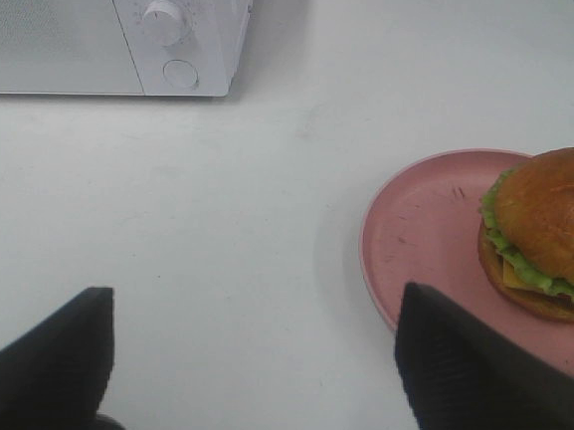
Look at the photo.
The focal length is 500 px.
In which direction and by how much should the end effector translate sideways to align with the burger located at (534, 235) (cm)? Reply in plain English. In the left-right direction, the burger located at (534, 235) is displaced from the claw by 17.3 cm to the right.
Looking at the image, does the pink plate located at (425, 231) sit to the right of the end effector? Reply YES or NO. YES
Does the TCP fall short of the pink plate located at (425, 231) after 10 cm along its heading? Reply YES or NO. YES
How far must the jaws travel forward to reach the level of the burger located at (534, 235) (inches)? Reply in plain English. Along the tool axis, the burger located at (534, 235) sits beyond the tool tip by 6.7 in.
